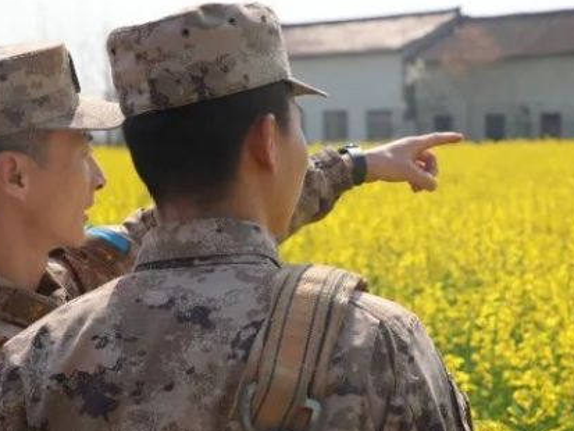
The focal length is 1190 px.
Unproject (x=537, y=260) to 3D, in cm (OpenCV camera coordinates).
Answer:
(155, 28, 729)

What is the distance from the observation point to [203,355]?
1.40 metres

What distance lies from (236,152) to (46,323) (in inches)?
13.1

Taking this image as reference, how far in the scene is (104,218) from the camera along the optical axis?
492 inches

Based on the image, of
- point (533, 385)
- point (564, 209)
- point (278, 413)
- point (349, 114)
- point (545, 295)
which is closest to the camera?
point (278, 413)

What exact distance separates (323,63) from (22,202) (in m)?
41.2

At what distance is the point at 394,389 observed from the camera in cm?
138

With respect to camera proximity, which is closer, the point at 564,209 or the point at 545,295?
the point at 545,295

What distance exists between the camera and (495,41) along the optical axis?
41913mm

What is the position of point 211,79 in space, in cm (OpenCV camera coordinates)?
(-9, -16, 143)

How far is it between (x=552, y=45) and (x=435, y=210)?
30747 millimetres

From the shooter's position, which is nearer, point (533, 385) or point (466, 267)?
point (533, 385)

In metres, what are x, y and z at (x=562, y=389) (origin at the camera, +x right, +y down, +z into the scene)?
(0.83, 0.53, 3.53)

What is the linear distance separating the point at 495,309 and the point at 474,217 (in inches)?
204

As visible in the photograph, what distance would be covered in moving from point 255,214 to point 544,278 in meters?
4.88

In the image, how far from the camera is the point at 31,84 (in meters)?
2.10

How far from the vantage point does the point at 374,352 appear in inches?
54.2

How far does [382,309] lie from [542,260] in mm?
6133

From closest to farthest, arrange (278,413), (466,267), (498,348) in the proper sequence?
(278,413) → (498,348) → (466,267)

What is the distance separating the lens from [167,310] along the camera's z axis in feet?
4.71

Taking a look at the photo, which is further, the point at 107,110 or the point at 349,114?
the point at 349,114

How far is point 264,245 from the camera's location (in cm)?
147

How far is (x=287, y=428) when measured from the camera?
4.39 feet
